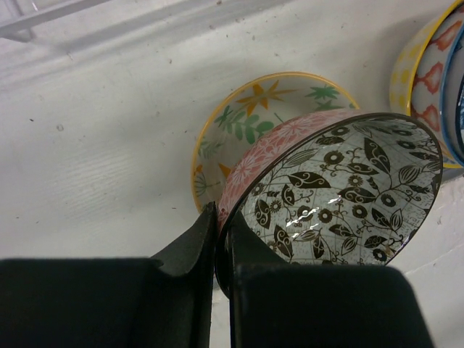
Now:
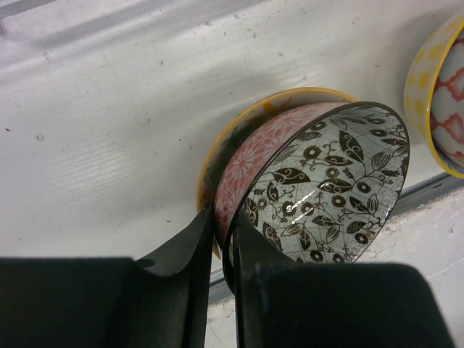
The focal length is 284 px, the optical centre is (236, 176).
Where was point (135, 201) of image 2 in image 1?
[144, 189]
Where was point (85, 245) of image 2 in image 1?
[97, 229]
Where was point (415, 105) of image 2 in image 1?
[398, 100]
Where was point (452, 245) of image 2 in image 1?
[440, 236]
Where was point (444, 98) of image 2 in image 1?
[421, 91]
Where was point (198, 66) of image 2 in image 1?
[203, 64]
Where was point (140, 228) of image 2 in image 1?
[148, 214]
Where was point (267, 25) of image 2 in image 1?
[265, 29]
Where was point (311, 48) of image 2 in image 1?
[304, 50]
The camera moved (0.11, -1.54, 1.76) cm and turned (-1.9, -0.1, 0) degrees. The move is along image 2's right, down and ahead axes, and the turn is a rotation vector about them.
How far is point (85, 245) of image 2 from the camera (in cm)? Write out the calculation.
Same point in image 1: (97, 229)
Lens distortion: small
With the camera's turn undone = (97, 229) rotated by (1.9, 0.1, 0) degrees = (98, 219)
Shift in y = 219 - 245 = -26 px
Pixels from centre = 219 - 176 = 43 px
Depth = (focal length * move down - pixels from centre * move ahead) / shift = (284 * (-1.54) - 43 * 1.76) / (-26) = (-437.36 - 75.68) / (-26) = -513.04 / (-26) = 19.7 cm
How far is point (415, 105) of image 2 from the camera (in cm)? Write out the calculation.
Same point in image 1: (398, 100)
Lens distortion: small
With the camera's turn undone = (398, 100) rotated by (1.9, 0.1, 0) degrees = (400, 90)
Shift in x = 400 - 415 = -15 px
Pixels from centre = 400 - 236 = 164 px
Depth = (focal length * move right - pixels from centre * move ahead) / shift = (284 * 0.11 - 164 * 1.76) / (-15) = (31.24 - 288.64) / (-15) = -257.4 / (-15) = 17.2 cm
